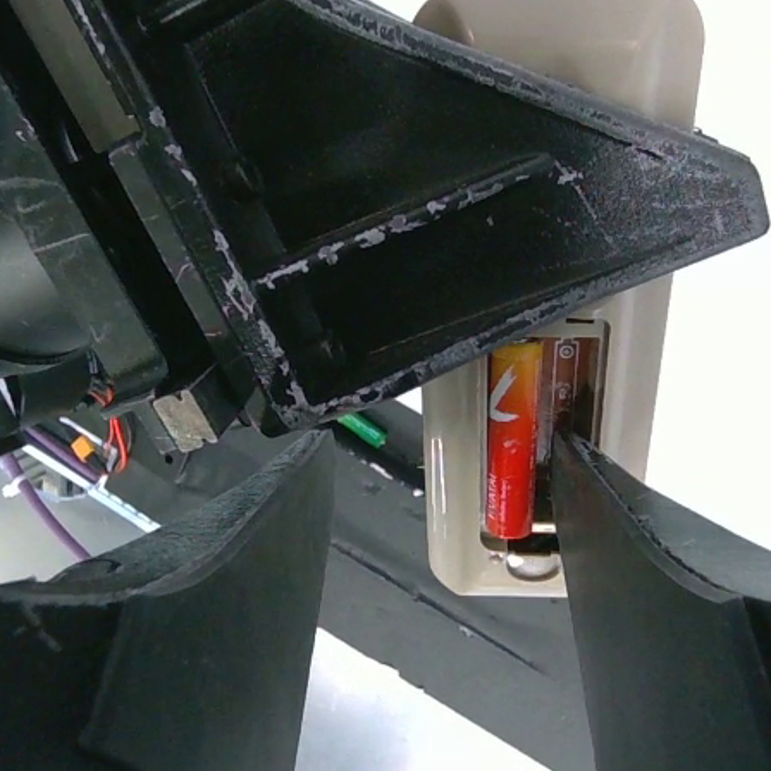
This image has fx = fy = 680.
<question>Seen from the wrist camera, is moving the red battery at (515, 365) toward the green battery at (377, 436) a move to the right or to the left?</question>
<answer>Left.</answer>
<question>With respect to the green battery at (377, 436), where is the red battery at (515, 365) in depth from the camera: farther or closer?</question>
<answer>Closer.</answer>
